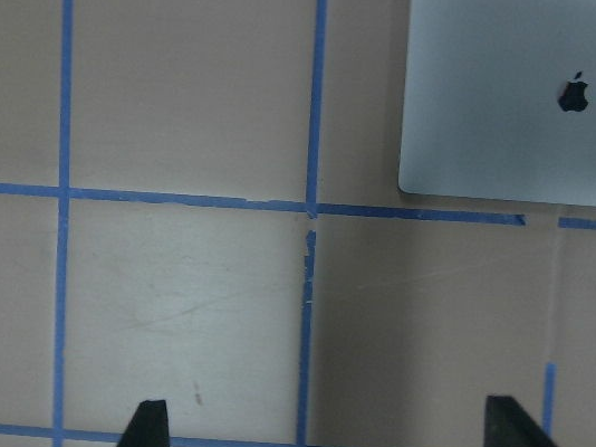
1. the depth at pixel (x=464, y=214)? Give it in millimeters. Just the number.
500
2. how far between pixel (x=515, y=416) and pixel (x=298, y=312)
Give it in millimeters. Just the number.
376
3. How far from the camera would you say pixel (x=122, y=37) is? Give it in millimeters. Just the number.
483
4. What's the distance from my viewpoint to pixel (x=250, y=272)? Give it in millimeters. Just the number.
499
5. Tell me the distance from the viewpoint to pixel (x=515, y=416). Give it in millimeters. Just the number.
133
